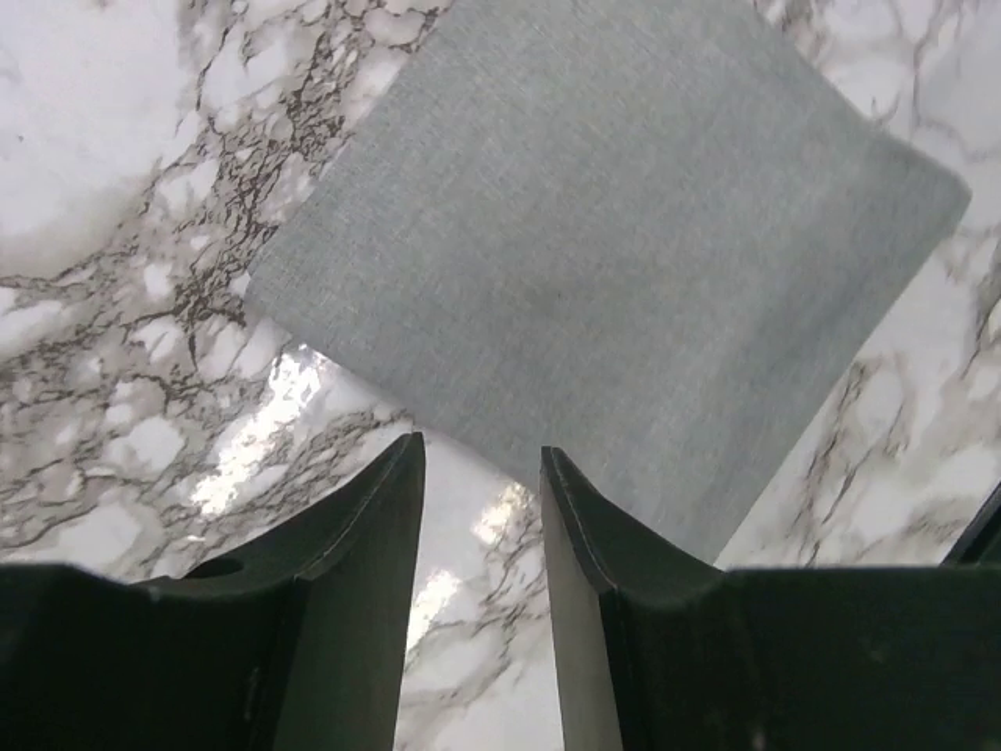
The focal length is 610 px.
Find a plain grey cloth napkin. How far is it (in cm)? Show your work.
Position in the image: (610, 235)
Edges: (398, 81), (828, 391)
Span in the image = sqrt((828 - 398)^2 + (391 - 81)^2) = 530 px
Physical span: about 25.9 cm
Depth = focal length * physical span / span in the image = 610 * 25.9 / 530 = 29.8 cm
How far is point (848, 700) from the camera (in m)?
0.029
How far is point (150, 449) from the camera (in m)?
0.258
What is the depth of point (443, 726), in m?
0.290
